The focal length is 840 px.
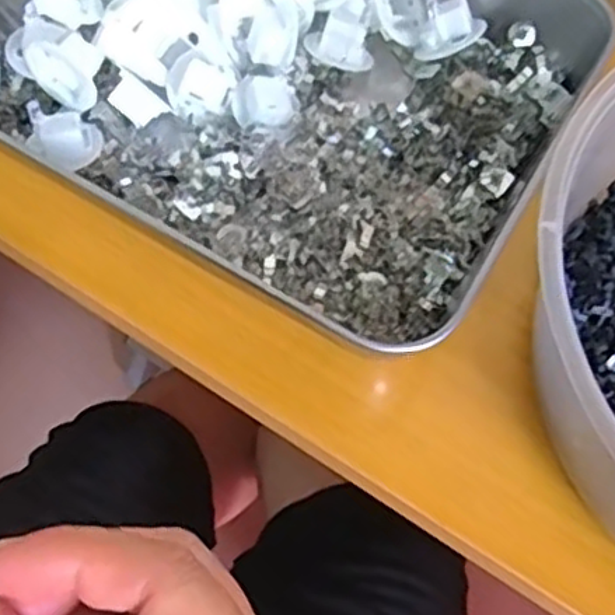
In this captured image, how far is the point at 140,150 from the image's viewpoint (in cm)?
35.9

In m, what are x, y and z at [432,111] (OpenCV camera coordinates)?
(0.054, -0.086, 0.378)

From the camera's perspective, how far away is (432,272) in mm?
332

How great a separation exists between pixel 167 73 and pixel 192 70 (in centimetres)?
1.4

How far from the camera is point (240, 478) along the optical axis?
590 mm

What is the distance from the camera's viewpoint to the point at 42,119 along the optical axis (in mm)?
335

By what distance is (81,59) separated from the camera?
1.155 feet

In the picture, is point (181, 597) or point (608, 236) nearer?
point (181, 597)

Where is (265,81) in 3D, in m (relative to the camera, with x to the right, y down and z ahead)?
(-0.018, -0.096, 0.362)

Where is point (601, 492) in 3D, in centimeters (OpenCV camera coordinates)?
(10.3, 6.5, 30.1)

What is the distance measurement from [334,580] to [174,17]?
266 millimetres

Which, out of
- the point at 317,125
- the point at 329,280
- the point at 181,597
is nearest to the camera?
the point at 181,597

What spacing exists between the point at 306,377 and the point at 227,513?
0.293 m

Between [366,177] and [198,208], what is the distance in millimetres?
73

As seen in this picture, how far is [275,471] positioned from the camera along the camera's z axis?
1.836ft

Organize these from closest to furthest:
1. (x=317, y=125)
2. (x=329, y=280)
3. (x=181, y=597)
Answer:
(x=181, y=597) → (x=329, y=280) → (x=317, y=125)

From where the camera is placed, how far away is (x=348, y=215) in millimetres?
350

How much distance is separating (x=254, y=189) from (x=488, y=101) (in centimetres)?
11.1

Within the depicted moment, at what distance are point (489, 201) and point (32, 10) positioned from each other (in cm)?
20.6

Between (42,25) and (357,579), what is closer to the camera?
(42,25)

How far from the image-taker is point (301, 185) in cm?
35.7

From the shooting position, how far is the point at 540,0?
0.381 metres

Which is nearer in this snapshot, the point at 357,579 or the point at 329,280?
the point at 329,280
